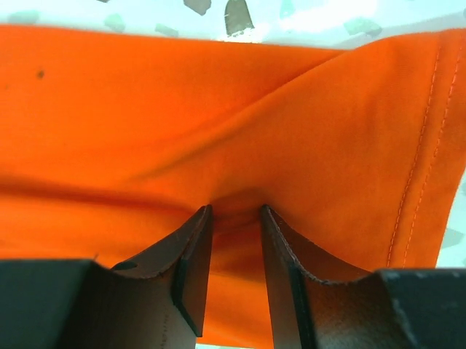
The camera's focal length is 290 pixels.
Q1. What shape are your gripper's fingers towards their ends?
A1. They taper to narrow tips.

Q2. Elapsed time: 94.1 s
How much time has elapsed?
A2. 94.1 s

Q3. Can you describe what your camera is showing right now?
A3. A bright orange cloth fills most of the view, lying with some soft folds on a pale surface with grey-green patches. Two dark gripper fingers reach in from the bottom, with their tips over the cloth.

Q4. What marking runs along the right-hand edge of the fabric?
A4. A stitched hem line

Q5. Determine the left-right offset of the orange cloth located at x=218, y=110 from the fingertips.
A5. 0.8 centimetres left, more or less.

